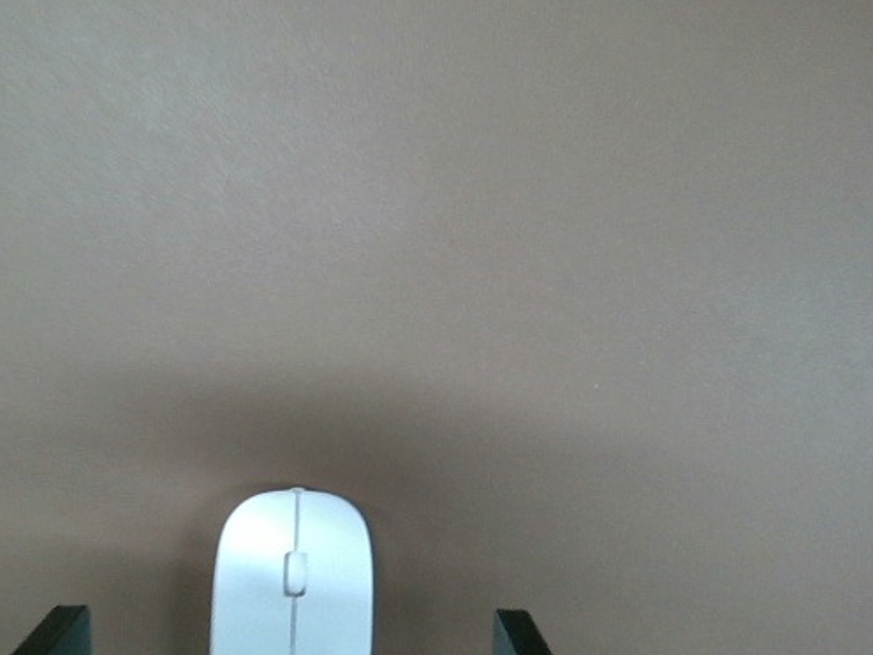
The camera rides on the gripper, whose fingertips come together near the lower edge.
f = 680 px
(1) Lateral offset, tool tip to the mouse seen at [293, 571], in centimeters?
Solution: Left 0.5 centimetres
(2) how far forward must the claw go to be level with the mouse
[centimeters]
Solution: Roughly 8.0 centimetres
